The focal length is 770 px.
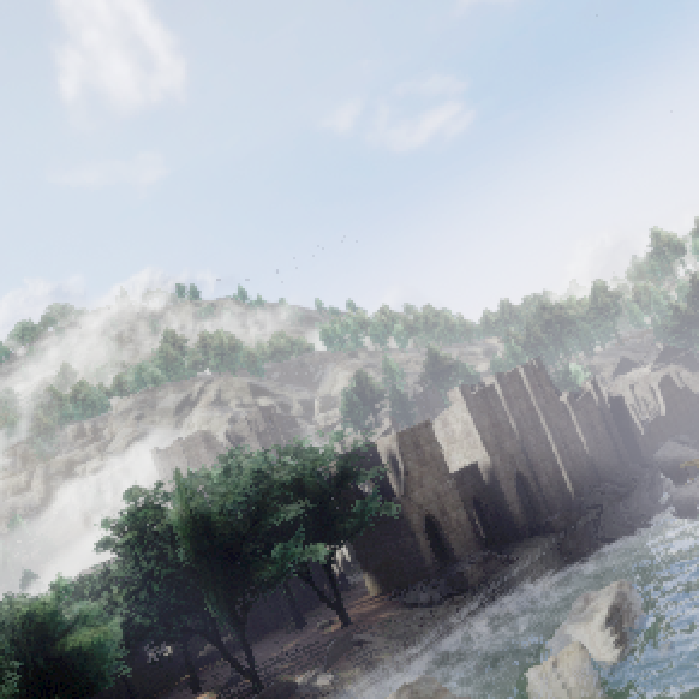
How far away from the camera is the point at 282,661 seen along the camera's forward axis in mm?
44266

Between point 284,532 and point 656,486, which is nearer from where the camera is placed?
point 284,532

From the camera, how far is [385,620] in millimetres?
45817

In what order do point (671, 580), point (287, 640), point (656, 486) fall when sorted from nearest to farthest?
point (671, 580) → point (287, 640) → point (656, 486)

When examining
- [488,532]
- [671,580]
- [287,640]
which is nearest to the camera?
[671,580]

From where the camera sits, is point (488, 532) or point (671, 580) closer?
point (671, 580)

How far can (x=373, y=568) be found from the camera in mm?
53834

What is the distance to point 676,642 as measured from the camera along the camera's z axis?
29955 millimetres

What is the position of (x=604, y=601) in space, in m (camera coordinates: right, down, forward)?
(11.65, 11.46, 33.83)

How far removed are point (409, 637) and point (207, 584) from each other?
1292 cm

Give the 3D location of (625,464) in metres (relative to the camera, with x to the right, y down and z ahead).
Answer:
(26.88, 11.25, 71.63)

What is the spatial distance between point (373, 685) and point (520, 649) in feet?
24.2

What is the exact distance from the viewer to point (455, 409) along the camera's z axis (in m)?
60.1

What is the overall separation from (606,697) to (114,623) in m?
20.3

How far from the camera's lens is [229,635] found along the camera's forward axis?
55217 millimetres

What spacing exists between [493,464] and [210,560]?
2698 cm

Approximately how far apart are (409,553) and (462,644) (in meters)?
11.5

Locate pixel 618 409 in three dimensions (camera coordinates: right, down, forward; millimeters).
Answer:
(27821, 6310, 76089)

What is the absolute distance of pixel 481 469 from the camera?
59591mm

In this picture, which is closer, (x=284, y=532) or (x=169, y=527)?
(x=169, y=527)

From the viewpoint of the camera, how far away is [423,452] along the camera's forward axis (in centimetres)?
5433

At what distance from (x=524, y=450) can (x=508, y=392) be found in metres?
4.95

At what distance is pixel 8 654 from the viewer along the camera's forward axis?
33.5 m
